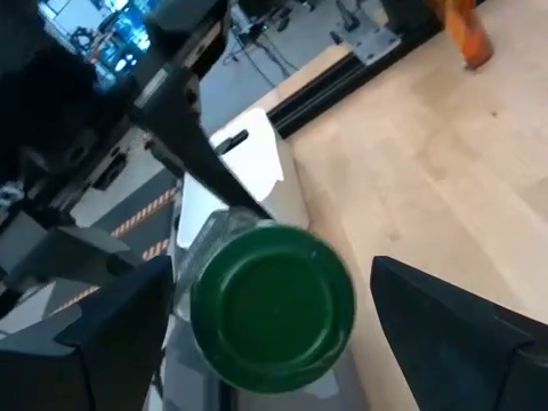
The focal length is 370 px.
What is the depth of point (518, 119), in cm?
33.0
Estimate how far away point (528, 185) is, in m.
0.291
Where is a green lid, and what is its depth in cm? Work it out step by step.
Location: (273, 296)
Opposite edges: (214, 369), (333, 251)
Apparent span = √((333 − 214)² + (369 − 251)²) = 168 px
True span ≈ 4.1 cm
Depth = focal length × true span / apparent span = 370 × 4.1 / 168 = 9.0 cm
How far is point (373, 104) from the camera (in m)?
0.482
